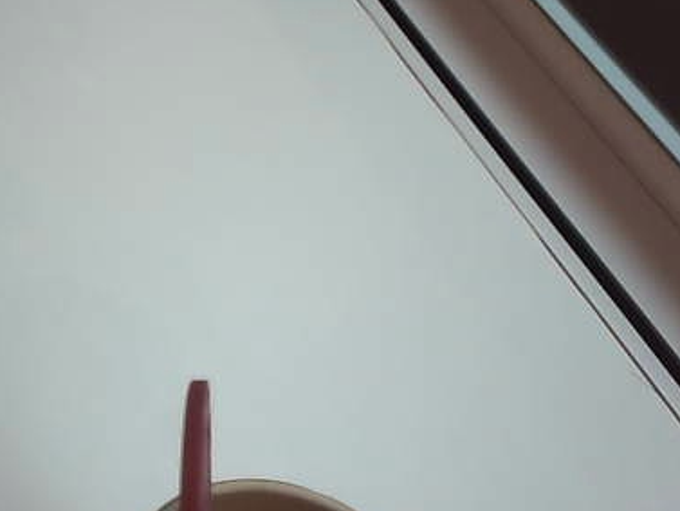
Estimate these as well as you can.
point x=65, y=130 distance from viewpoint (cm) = 33.0
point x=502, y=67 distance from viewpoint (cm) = 50.2
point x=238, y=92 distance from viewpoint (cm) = 39.0
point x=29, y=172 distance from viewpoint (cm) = 31.0
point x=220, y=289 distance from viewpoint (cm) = 31.8
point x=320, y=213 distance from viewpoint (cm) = 36.6
